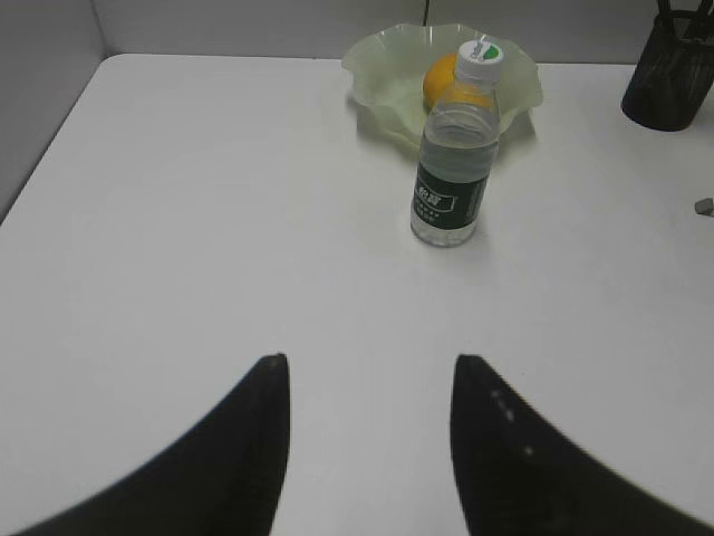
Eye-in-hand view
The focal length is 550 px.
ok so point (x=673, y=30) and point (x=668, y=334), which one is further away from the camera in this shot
point (x=673, y=30)
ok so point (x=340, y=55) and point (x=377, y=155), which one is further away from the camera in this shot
point (x=340, y=55)
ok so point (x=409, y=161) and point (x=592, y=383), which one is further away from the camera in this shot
point (x=409, y=161)
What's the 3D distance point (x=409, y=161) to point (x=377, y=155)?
~3.4 cm
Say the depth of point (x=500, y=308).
~43.4 cm
